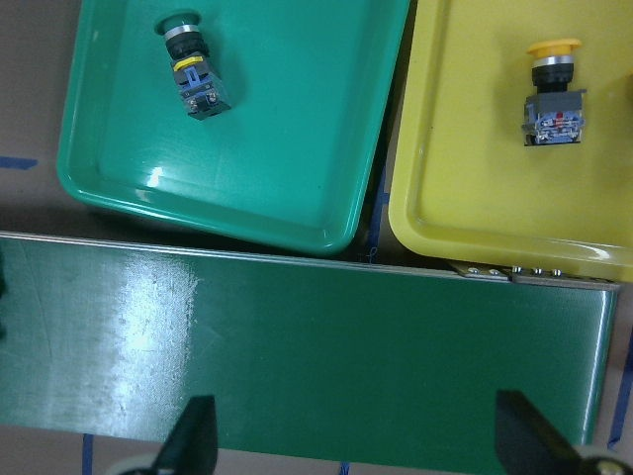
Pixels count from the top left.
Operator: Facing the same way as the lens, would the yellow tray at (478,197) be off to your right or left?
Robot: right
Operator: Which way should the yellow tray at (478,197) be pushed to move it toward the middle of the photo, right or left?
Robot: left
